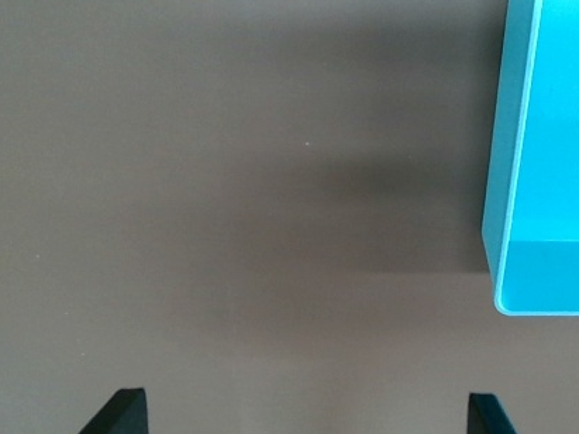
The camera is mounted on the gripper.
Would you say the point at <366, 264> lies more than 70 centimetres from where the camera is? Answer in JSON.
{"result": false}
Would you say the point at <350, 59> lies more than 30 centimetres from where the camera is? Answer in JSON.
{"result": true}
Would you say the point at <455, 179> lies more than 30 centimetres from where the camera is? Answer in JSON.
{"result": true}
